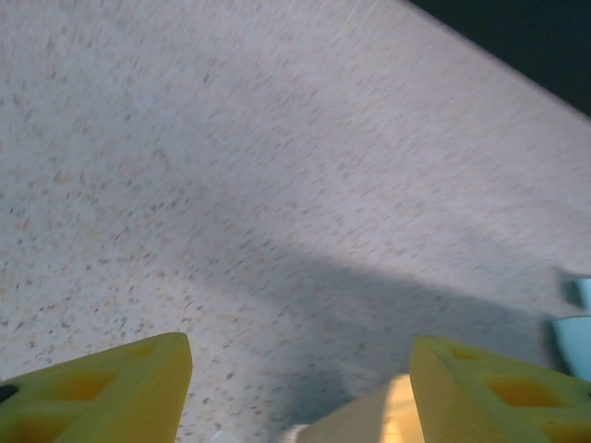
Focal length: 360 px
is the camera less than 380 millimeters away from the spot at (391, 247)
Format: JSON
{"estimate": true}
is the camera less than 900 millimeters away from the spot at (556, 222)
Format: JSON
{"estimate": true}
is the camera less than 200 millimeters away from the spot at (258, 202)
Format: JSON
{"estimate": false}
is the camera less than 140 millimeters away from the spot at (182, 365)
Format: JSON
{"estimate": true}
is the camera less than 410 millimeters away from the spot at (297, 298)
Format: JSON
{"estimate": true}
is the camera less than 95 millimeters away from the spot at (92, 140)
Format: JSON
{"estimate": false}
